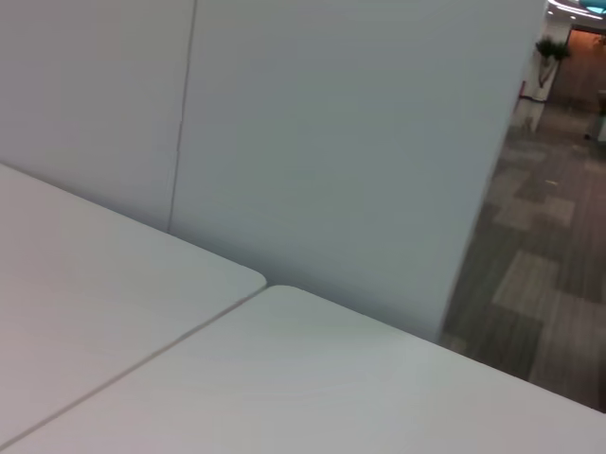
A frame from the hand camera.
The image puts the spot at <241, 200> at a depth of seventy-five centimetres.
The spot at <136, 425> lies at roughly forty-five centimetres from the camera.
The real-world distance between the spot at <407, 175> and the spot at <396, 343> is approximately nineteen centimetres.
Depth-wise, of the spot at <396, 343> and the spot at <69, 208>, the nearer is the spot at <396, 343>.
